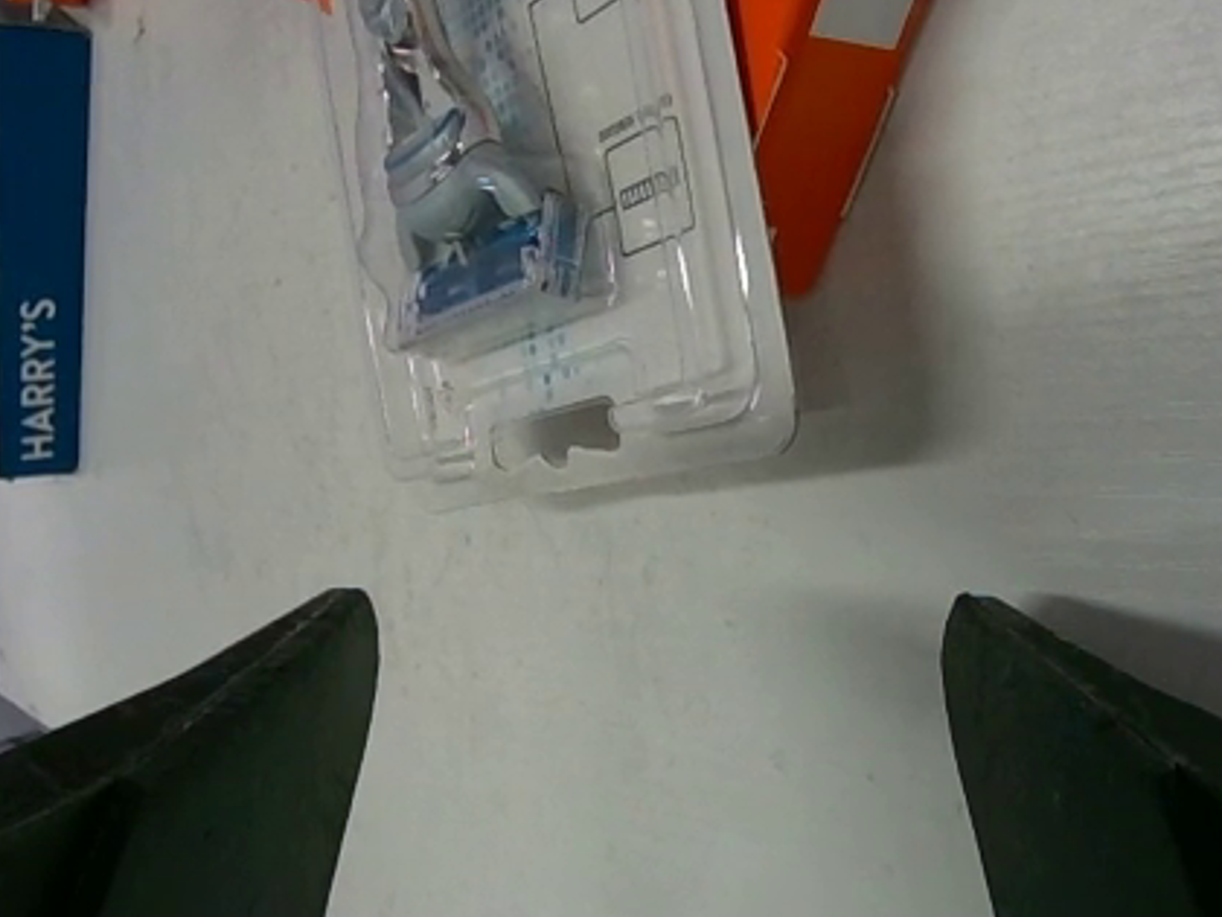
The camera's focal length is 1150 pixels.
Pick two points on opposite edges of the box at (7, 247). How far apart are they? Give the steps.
Actual span ≈ 19.3 cm
Opposite edges: (7, 1), (7, 478)
Apparent span = 478 - 1 = 477 px
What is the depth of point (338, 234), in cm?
28.8
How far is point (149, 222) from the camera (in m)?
0.394
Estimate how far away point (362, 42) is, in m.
0.215
